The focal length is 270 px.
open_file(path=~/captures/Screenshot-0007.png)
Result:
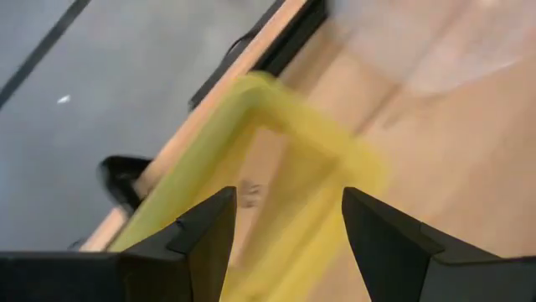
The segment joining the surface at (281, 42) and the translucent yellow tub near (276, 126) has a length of 7.6 cm.
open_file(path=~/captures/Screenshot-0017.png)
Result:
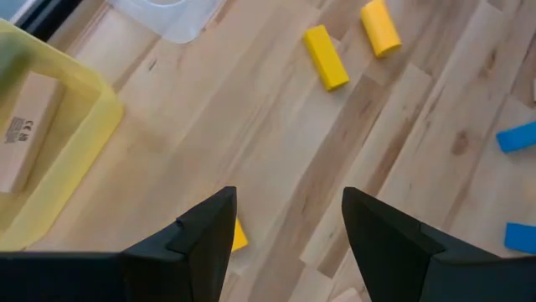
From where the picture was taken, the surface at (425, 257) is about 5.9 cm away.
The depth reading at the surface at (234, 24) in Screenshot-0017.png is 32.3 cm.
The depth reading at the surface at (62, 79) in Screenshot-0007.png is 132.1 cm.
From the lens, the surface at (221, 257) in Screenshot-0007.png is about 8.5 cm away.
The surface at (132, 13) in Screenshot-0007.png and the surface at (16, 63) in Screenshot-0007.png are 66.0 cm apart.
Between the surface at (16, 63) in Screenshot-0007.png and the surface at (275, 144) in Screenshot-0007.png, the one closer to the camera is the surface at (275, 144) in Screenshot-0007.png.
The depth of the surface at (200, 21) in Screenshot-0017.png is 31.8 cm.
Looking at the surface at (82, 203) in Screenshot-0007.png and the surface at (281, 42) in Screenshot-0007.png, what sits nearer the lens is the surface at (281, 42) in Screenshot-0007.png.
